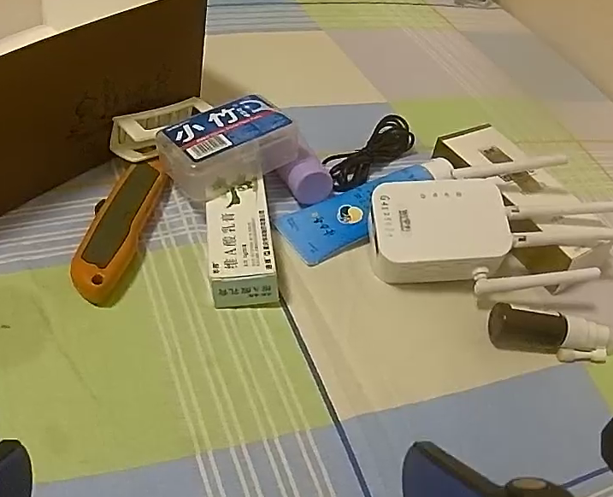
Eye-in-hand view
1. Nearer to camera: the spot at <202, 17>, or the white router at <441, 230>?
The white router at <441, 230> is nearer the lens.
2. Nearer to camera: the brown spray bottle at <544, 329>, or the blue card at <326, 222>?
The brown spray bottle is nearer the lens.
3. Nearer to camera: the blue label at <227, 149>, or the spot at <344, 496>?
The spot at <344, 496> is nearer the lens.
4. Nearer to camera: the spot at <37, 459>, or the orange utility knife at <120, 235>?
The spot at <37, 459> is nearer the lens.
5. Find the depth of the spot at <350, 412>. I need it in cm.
33.6 centimetres or so.
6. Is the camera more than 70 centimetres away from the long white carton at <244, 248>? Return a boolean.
False
